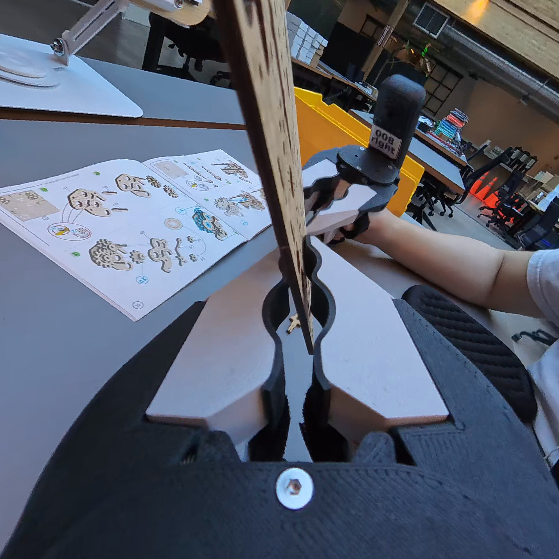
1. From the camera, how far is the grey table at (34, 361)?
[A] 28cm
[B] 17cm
[B]
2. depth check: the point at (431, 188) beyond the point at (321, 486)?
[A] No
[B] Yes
[B]
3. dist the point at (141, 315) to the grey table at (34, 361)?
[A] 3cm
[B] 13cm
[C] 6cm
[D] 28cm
[C]
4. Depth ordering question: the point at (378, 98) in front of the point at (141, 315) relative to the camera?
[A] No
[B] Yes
[A]
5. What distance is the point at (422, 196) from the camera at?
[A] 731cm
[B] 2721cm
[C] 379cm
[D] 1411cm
[C]
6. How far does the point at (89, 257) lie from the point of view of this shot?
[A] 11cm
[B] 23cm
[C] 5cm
[B]
